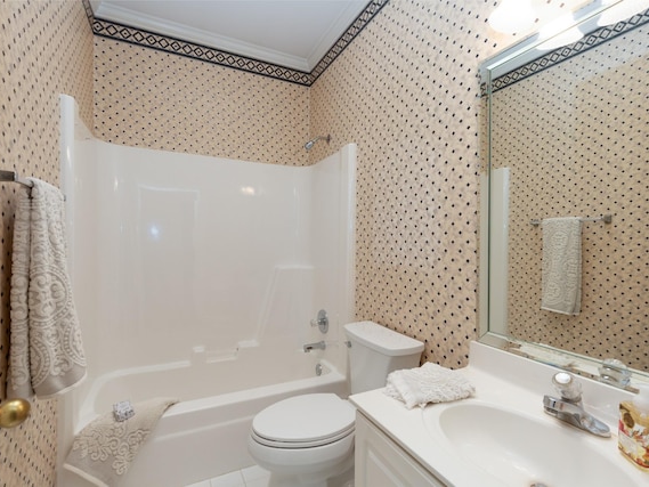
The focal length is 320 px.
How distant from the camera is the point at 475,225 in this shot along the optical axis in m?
1.16

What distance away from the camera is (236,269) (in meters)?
2.42

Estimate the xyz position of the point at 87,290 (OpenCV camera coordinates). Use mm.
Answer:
(-1313, 259, 1815)

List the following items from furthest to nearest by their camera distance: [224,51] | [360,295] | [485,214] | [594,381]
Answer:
[224,51], [360,295], [485,214], [594,381]

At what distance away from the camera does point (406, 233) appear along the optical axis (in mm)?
1515

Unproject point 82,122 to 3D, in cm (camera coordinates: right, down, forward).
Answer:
(-125, -62, 169)

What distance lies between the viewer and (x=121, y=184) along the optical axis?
2131 millimetres

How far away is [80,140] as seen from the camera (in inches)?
64.8

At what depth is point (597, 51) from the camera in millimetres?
876

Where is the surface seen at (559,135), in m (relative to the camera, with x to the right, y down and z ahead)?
(0.70, -0.32, 0.96)

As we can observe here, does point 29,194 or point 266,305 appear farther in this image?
point 266,305

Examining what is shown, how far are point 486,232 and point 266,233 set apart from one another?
1719 millimetres

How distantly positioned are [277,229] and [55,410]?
1.62 meters

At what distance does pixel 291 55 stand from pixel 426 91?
59.7 inches

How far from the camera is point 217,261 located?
2.36m

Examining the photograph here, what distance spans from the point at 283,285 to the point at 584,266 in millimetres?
1943

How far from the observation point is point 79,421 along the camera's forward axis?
1512mm

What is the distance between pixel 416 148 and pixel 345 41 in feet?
3.66

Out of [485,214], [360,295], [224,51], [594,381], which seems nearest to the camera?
[594,381]

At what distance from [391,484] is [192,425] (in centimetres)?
119

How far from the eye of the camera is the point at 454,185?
4.12 feet

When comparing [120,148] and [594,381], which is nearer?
[594,381]
